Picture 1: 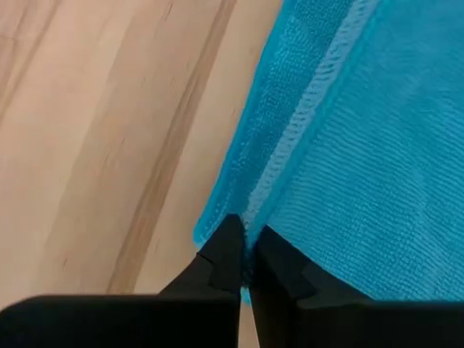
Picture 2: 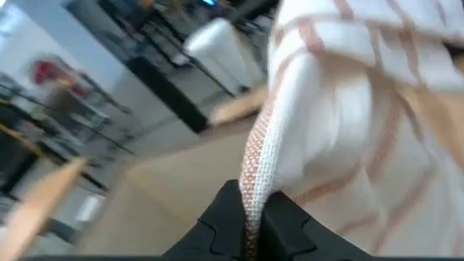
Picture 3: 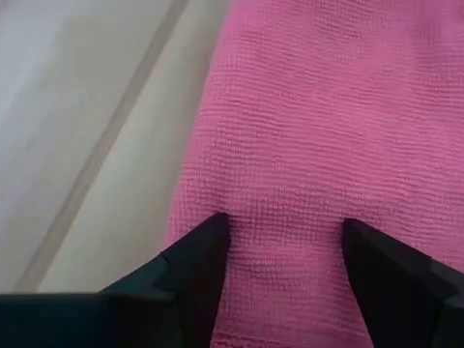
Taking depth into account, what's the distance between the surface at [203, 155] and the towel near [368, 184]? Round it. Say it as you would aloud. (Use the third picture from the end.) Three inches
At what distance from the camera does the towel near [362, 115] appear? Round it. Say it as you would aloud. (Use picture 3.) Five inches
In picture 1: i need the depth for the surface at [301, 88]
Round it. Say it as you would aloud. Five inches
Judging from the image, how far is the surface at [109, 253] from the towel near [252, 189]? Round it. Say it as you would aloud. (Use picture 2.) Seventeen inches
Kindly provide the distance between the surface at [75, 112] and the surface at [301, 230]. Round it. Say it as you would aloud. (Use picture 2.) One hundred sixty-three inches
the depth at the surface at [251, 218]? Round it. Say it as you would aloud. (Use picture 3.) Four inches
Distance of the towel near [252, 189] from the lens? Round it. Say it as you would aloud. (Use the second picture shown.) Three inches
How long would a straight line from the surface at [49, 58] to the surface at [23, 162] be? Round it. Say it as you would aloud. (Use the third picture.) Two inches
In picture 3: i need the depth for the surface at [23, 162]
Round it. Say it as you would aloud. Five inches
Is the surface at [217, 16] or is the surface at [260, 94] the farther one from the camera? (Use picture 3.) The surface at [217, 16]
